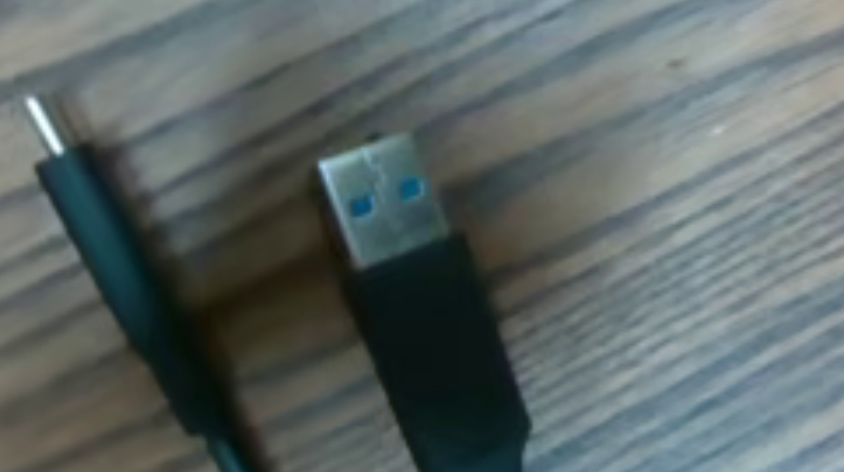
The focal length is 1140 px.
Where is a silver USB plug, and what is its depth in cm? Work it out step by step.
Pixel: (383, 204)
Endpoints: (360, 149), (401, 254)
Apparent size = √((401 - 360)² + (254 - 149)²) = 113 px
True size ≈ 1.3 cm
Distance = focal length · true size / apparent size = 1140 · 1.3 / 113 = 13.1 cm
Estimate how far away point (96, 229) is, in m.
0.128
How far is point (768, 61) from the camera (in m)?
0.138
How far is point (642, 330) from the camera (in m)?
0.139
